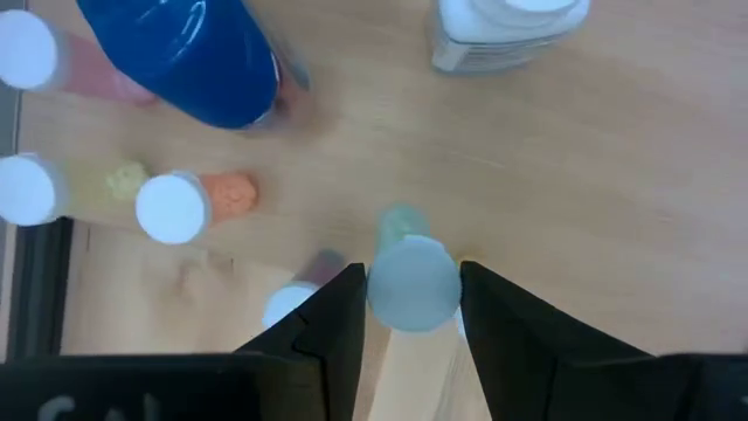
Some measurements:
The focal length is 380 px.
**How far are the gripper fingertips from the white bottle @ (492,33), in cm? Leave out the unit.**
8.4

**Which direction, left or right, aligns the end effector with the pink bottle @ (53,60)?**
left

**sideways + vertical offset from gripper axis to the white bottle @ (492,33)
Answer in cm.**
2.7 to the right and 6.9 up

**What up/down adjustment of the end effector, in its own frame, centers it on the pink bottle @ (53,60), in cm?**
6.1 up

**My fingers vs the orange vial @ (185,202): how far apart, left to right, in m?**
0.080 to the left

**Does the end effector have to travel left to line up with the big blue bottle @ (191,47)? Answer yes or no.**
Yes

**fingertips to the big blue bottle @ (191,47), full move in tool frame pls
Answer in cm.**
5.9 to the left, 6.3 up and 1.1 forward

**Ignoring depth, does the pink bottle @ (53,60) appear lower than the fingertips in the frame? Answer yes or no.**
No

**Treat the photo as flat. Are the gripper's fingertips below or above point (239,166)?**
Below

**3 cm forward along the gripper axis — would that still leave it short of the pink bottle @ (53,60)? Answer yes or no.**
Yes

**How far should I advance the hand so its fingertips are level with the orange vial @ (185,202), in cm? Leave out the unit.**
3.4

